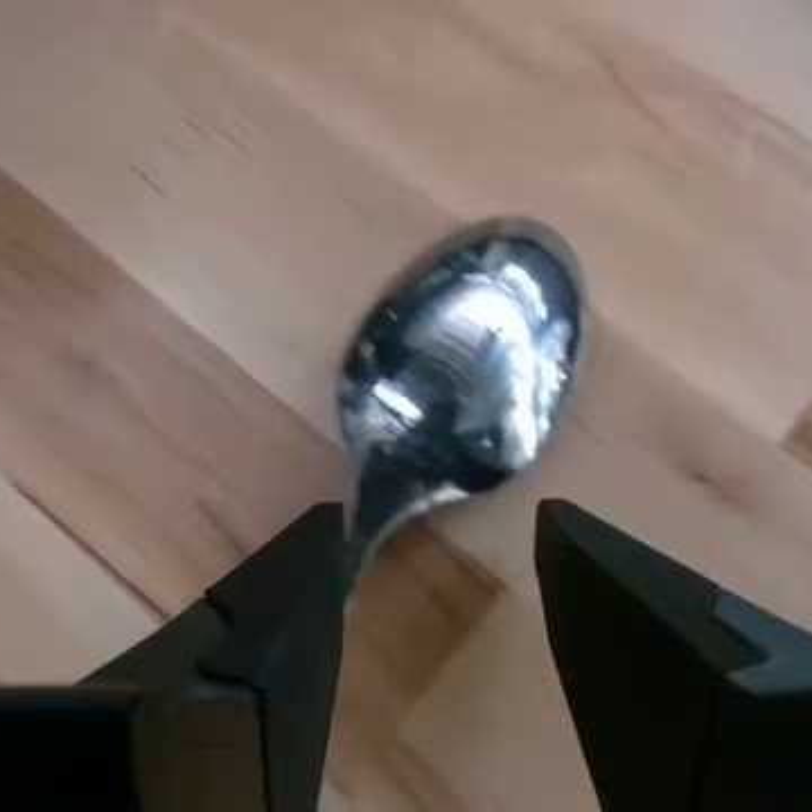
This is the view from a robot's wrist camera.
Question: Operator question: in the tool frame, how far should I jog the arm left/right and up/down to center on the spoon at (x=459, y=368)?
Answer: right by 0.3 centimetres; up by 2.1 centimetres

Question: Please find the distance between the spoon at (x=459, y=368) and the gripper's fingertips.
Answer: 2.6 centimetres

